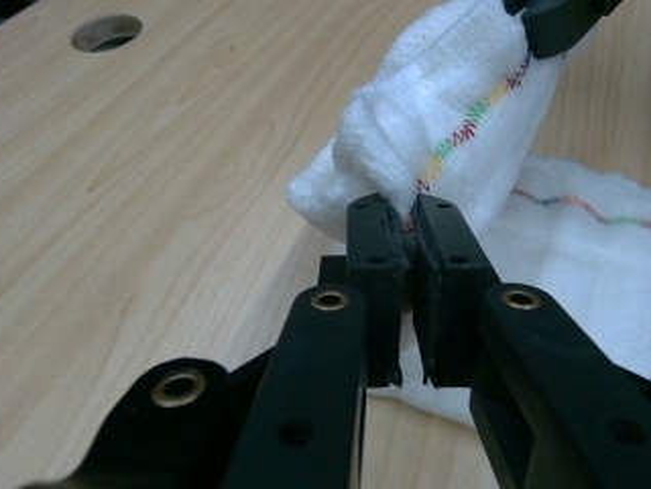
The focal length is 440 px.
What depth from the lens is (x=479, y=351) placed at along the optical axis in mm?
78

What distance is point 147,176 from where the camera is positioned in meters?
0.243

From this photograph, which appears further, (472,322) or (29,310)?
(29,310)

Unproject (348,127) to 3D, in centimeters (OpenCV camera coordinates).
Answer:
(0.5, -2.6, 9.9)

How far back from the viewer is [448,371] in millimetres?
82

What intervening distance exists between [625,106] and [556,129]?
0.048 metres

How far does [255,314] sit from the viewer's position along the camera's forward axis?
0.618 ft

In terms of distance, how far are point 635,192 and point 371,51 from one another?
181 millimetres

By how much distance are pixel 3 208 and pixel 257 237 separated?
13.6 centimetres

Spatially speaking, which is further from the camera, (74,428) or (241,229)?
(241,229)

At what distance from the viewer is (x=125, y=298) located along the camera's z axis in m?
0.201

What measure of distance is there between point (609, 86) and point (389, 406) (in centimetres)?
22.9

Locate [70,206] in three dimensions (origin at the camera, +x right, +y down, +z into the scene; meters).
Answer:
(-0.128, -0.019, 0.236)

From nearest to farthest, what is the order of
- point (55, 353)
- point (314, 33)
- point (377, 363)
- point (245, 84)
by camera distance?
point (377, 363) < point (55, 353) < point (245, 84) < point (314, 33)

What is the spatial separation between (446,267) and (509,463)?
1.26 inches

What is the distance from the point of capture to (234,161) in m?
0.242

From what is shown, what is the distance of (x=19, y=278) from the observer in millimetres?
214

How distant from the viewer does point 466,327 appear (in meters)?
0.079

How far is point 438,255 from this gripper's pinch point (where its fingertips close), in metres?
0.029

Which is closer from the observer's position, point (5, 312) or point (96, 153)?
point (5, 312)

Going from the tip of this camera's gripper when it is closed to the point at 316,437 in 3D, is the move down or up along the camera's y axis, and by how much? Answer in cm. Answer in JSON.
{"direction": "down", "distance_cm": 2.0}

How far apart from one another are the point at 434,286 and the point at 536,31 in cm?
9.4

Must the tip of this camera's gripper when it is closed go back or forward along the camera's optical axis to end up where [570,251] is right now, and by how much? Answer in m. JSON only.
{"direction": "forward", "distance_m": 0.066}

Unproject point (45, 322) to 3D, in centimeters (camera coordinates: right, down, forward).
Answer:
(-11.8, 3.3, 19.8)

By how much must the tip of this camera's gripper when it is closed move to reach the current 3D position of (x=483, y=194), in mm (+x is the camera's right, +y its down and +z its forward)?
(27, -17, 20)

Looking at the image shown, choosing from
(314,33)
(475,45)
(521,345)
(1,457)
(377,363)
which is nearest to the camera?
(521,345)

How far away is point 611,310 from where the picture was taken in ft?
0.539
